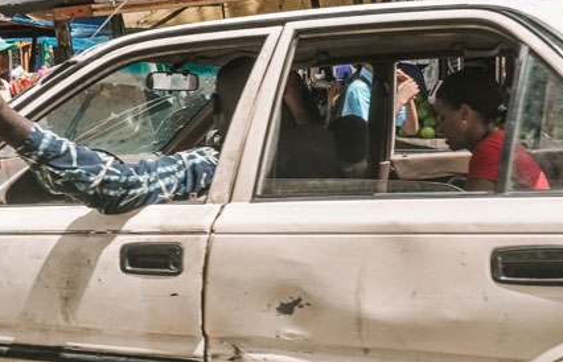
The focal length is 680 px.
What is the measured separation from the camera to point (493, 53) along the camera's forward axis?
9.09ft

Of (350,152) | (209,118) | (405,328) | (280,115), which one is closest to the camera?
(405,328)

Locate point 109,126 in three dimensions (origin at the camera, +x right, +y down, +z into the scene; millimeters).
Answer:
(-929, -296, 3677)

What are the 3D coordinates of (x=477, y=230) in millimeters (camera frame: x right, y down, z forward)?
(488, 123, 1702)

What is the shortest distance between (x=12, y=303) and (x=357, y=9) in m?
1.40

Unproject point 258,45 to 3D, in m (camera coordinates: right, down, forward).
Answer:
(-0.07, -0.43, 2.17)

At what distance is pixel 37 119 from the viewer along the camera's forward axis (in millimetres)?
2268

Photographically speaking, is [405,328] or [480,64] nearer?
[405,328]

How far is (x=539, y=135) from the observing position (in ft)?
5.95

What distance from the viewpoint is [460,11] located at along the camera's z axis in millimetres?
1954

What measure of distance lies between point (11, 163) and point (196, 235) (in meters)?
1.34

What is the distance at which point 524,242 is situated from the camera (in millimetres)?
1658

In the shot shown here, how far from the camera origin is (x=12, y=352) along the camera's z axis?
2.17 meters

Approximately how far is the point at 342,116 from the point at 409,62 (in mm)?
412

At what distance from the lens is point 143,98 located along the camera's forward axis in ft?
12.8

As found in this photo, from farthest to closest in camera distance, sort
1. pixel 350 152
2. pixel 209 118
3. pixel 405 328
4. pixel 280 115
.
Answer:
pixel 209 118
pixel 350 152
pixel 280 115
pixel 405 328

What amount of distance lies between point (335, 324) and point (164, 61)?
142 centimetres

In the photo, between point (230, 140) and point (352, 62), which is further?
point (352, 62)

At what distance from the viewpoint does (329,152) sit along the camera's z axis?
241 centimetres

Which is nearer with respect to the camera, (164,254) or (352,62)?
(164,254)

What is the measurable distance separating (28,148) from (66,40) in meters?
6.10

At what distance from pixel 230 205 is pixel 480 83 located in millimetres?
1106

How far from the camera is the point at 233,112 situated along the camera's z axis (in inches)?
88.0
